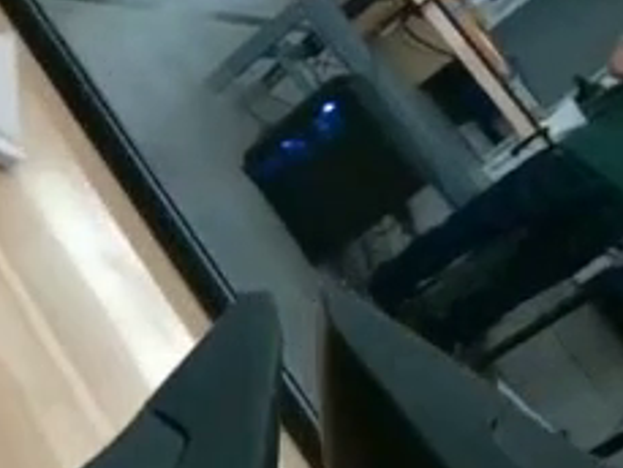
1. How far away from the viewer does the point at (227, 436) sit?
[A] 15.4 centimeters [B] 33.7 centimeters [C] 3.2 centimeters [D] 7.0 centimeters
D
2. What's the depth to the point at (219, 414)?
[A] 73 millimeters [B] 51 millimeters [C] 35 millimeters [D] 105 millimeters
A
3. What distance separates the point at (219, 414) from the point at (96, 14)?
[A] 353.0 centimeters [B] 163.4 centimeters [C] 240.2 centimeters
A
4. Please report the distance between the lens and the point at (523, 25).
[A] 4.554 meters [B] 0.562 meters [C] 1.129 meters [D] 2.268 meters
A
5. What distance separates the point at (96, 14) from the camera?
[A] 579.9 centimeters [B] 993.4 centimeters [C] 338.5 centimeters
C
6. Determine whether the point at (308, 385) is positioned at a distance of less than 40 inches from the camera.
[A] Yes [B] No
A
